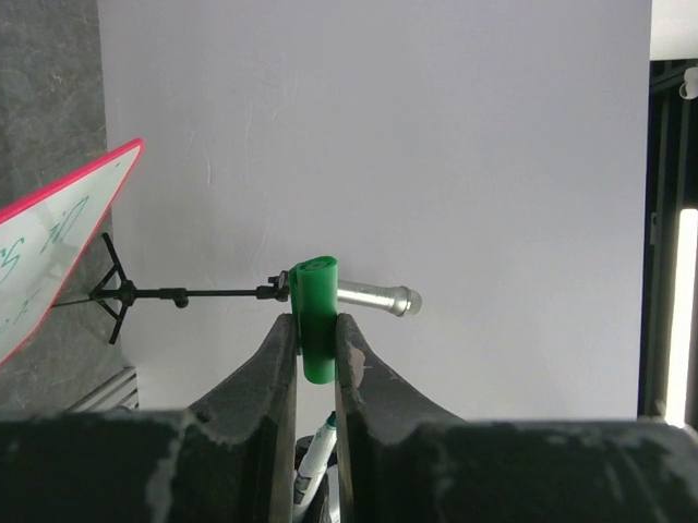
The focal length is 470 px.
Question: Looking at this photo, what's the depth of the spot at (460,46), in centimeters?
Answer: Around 81.1 centimeters.

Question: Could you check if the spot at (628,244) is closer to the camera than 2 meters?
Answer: yes

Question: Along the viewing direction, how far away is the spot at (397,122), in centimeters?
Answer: Roughly 82.5 centimeters.

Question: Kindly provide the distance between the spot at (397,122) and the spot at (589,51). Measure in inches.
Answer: 13.4 inches

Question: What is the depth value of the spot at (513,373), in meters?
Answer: About 0.873 meters.

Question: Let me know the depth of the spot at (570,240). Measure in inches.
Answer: Depth: 33.3 inches.

